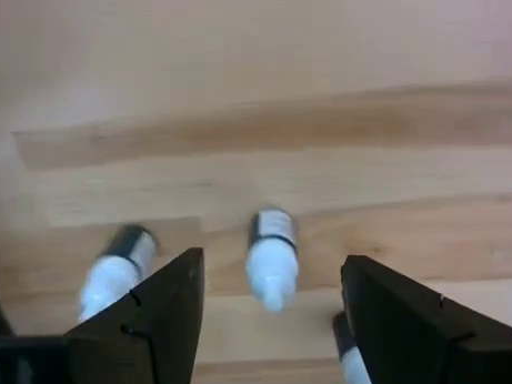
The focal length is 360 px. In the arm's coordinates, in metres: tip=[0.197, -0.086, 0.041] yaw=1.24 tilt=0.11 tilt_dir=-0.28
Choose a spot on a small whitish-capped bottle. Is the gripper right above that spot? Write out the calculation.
Small whitish-capped bottle: at (272, 258)
Going straight down, the gripper lands at: (271, 225)
Error right in the image ≈ 0.000 m
Error up in the image ≈ -0.006 m
Image right, in the arm's axes = (cos(yaw), sin(yaw)) = (cos(1.24), sin(1.24)) = (0.325, 0.946)
Image up, in the arm's axes = (-sin(yaw), cos(yaw)) = (-0.946, 0.325)
Move = error right · image right + error up · image up = 0.000 · (0.325, 0.946) + (-0.006) · (-0.946, 0.325) = (0.006, -0.002) m
Goal = tip + move = (0.197, -0.086) + (0.006, -0.002) = (0.203, -0.088) m
Distance to move = √(0.006² + (-0.002)²) = 0.006 m
Lined up (within 0.02 m)? 0.006 < 0.02, so yes
